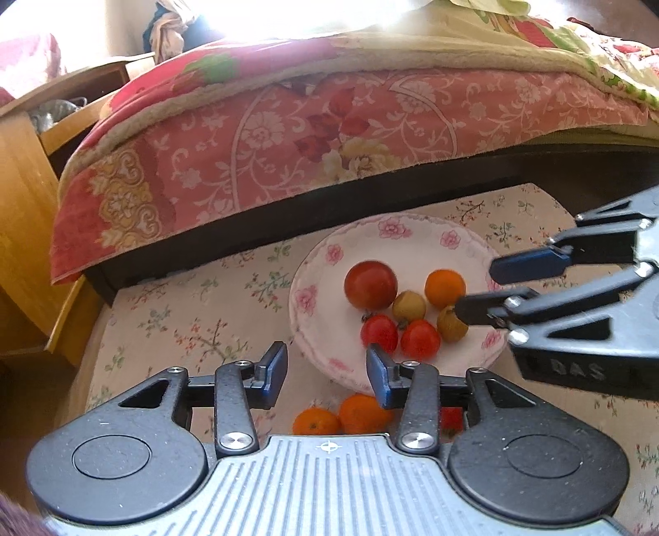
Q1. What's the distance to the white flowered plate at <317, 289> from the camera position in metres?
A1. 0.27 meters

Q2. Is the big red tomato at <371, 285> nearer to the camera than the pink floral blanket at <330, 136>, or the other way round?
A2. the big red tomato

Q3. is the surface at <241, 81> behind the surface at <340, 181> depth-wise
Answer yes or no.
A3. no

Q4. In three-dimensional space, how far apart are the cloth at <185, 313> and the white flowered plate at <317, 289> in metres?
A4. 0.14 meters

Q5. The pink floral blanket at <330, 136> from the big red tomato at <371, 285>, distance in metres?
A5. 0.16 meters

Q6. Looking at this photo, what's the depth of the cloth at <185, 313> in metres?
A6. 0.29 meters

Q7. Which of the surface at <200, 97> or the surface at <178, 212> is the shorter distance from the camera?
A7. the surface at <200, 97>

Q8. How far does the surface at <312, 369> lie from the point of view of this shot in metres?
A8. 0.24 meters

